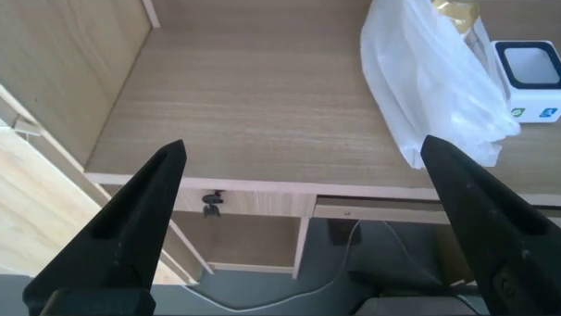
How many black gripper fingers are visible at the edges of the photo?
Two black gripper fingers are visible.

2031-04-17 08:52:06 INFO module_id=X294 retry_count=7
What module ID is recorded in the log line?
The recorded module ID is X294.

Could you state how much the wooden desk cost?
The price of the desk cannot be determined from the photo.

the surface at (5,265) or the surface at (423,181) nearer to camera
The surface at (423,181)

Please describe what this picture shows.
The picture shows a wooden desk seen from above between two black gripper fingers, with a white plastic bag and a small white item with a dark-edged top on the right, and a cable on the grey floor below.

